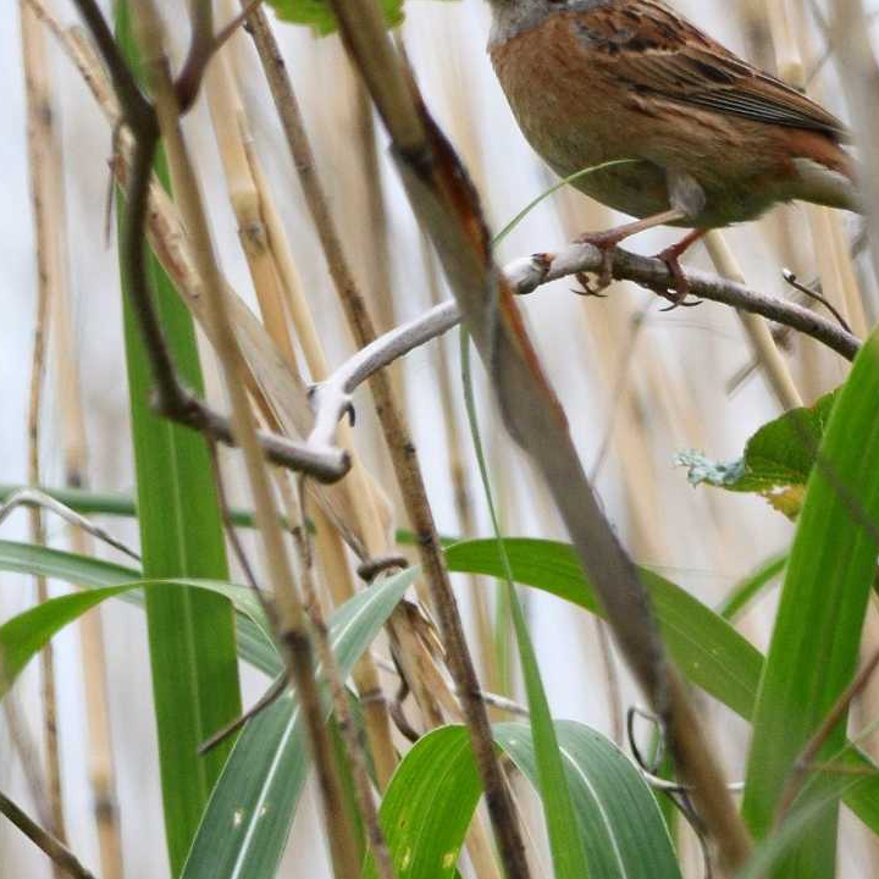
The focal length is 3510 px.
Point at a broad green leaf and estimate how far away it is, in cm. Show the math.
Location: (181, 554)
Edges: (120, 6), (181, 861)
Span in pixels = √((181 - 120)² + (861 - 6)²) = 857 px
True span ≈ 23.3 cm
Depth = focal length × true span / span in pixels = 3510 × 23.3 / 857 = 95.4 cm
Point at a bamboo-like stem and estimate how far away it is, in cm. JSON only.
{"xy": [403, 97], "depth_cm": 70.3}
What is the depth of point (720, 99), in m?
1.407
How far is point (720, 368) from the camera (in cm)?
140.7
